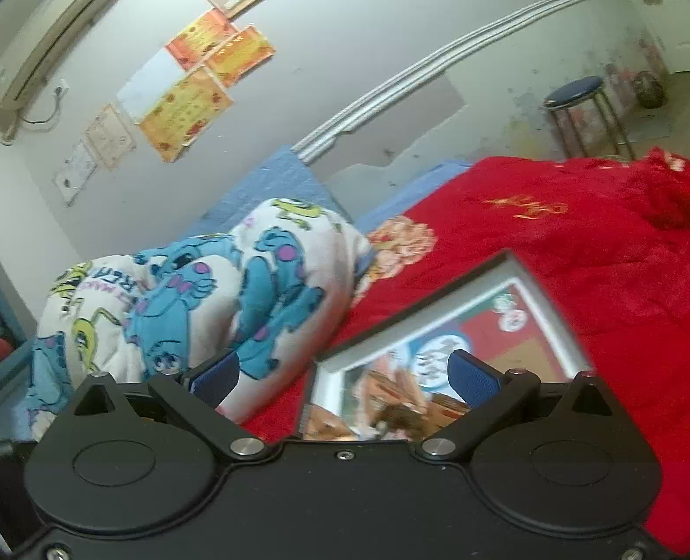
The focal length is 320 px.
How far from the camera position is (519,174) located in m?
0.598

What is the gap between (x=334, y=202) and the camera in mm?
1275

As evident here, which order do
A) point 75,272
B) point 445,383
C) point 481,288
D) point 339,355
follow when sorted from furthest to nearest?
point 75,272, point 339,355, point 481,288, point 445,383

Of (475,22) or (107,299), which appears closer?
(107,299)

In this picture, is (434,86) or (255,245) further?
(434,86)

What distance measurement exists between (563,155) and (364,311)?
1.428 metres

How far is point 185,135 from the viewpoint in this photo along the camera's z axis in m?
1.142

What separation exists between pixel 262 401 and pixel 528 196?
59.2 cm

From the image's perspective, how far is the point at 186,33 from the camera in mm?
985

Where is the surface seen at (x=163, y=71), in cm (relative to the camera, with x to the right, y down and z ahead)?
(-78.2, -89.6, 103.0)

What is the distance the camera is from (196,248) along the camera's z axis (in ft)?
2.400

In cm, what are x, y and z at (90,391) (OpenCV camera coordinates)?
(-7.1, 3.2, 6.6)

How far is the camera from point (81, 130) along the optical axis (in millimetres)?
1045

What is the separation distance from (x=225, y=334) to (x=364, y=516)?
1.914 ft

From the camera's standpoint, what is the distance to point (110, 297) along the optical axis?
21.89 inches

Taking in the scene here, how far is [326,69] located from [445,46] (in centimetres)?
54.0

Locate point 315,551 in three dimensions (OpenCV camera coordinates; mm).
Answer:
(-4, 38, 33)

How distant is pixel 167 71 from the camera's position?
40.72 inches

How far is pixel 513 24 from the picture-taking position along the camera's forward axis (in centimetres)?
106.4

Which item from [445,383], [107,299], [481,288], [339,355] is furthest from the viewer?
[107,299]

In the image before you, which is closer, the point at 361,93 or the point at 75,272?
the point at 75,272

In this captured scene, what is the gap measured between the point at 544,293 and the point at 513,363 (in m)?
0.075

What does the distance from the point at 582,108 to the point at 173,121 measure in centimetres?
199.0
